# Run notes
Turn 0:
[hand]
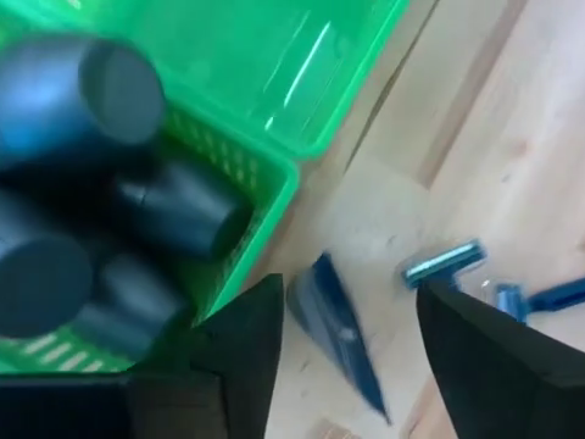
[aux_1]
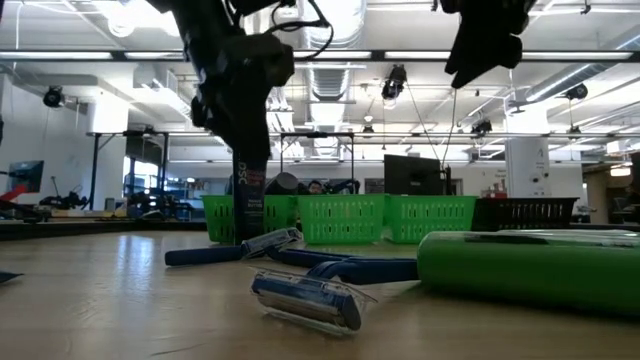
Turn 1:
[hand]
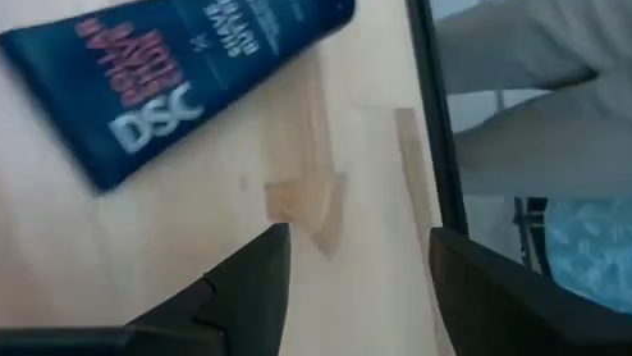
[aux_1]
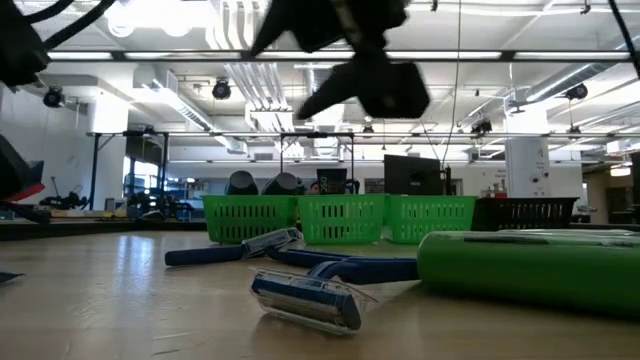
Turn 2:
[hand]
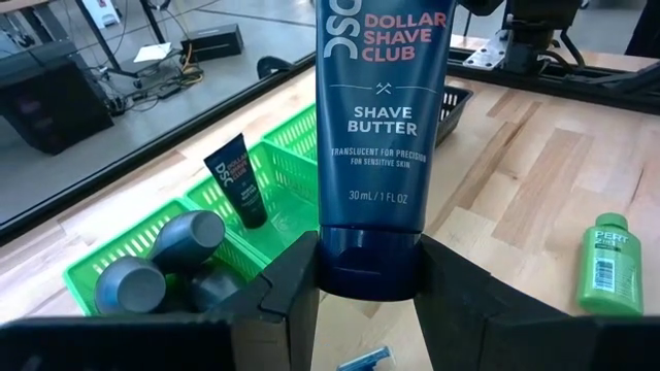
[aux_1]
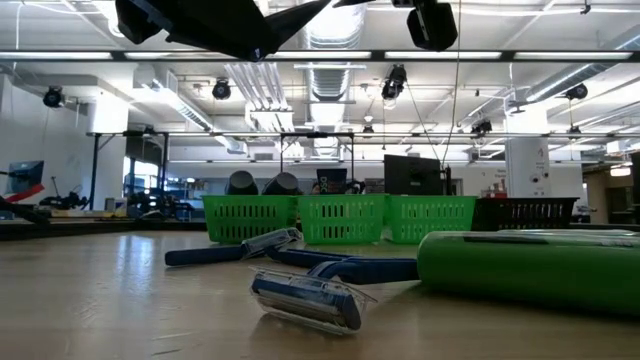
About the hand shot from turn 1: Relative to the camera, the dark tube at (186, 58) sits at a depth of 11.8cm.
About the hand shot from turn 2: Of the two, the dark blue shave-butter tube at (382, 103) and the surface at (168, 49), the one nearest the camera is the dark blue shave-butter tube at (382, 103).
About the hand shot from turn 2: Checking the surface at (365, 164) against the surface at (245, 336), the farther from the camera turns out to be the surface at (365, 164).
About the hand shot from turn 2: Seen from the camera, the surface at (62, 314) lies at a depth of 31.5cm.
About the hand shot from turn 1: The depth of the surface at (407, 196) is 19.1cm.
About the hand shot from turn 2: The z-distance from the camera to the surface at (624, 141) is 39.2cm.
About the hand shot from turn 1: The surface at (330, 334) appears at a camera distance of 15.6cm.
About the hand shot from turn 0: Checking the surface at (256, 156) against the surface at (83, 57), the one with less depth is the surface at (83, 57).
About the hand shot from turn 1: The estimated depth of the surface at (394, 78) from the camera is 19.2cm.
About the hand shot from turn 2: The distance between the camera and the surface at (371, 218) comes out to 8.8cm.
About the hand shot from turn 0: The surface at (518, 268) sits 20.2cm from the camera.
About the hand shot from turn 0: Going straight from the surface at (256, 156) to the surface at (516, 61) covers 16.3cm.
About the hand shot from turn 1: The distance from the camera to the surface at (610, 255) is 155.7cm.
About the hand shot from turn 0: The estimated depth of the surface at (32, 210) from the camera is 12.2cm.
